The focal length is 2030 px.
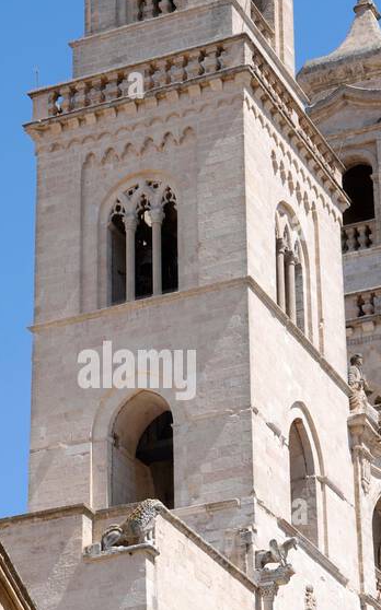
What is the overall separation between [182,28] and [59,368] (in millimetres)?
6950

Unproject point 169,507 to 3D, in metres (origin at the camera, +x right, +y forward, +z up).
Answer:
(-0.36, 34.67, -3.48)

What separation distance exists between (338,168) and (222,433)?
30.5 feet

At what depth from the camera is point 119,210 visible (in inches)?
1461

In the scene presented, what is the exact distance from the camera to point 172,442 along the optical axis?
3508cm

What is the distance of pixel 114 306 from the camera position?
117ft

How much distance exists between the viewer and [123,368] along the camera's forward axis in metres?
35.1

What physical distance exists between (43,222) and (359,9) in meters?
19.1

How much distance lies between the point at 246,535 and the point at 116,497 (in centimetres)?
330

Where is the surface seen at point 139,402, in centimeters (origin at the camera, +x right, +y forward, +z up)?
(-88, 3514, -170)

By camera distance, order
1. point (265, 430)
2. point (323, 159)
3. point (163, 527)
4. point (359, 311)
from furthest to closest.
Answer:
point (359, 311), point (323, 159), point (265, 430), point (163, 527)

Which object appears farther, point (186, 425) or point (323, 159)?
point (323, 159)

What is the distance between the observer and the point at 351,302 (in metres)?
47.5

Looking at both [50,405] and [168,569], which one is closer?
[168,569]

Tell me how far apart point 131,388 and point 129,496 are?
6.16 ft

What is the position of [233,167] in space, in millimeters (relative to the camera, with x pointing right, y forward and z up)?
(756, 35824, 2404)

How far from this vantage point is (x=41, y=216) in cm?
3769

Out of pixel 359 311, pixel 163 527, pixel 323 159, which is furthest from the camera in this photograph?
pixel 359 311

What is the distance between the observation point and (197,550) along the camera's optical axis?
29.6 metres

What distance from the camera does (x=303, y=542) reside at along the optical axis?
33919mm

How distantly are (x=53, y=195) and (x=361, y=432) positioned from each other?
747 cm

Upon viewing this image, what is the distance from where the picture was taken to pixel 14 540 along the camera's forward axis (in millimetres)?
28922

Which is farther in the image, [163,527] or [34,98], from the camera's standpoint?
[34,98]
